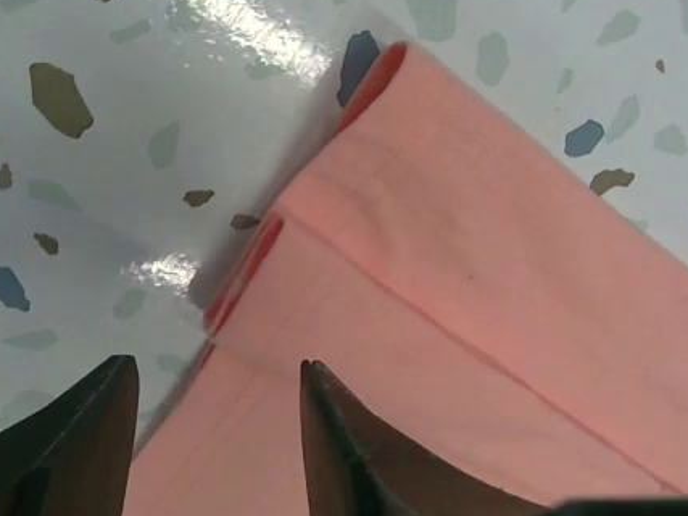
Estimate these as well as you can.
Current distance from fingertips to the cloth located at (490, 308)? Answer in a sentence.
The distance separating the cloth from the fingertips is 12.5 cm.
